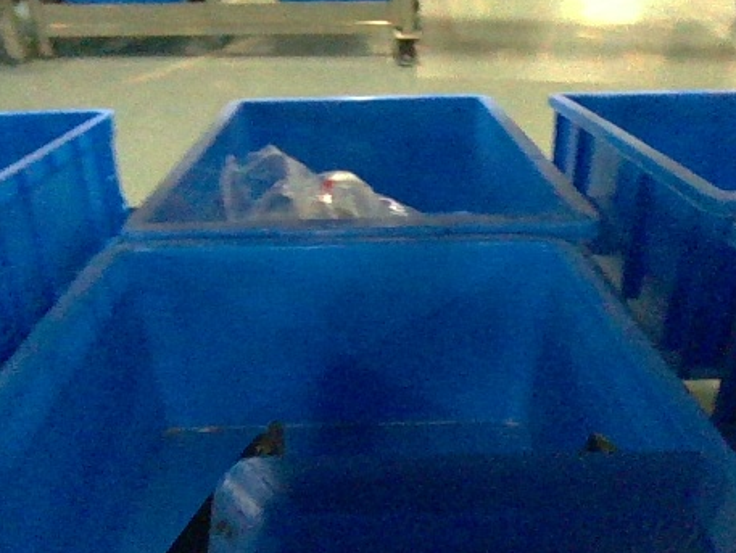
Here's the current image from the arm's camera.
1. Need the farther of the point at (x=55, y=344) and the point at (x=413, y=447) from the camera.
the point at (x=413, y=447)
2. Does the point at (x=55, y=279) or the point at (x=540, y=224) sit farther from the camera?
the point at (x=55, y=279)
3. Tell me the distance between the camera and the point at (x=49, y=174). Use cm.
71.2 centimetres
4. Measure the point at (x=413, y=447) to the point at (x=55, y=344), straight line. Use cm.
26.4 centimetres
5. What depth does the camera see the point at (x=15, y=223) at in cm?
63.5 centimetres
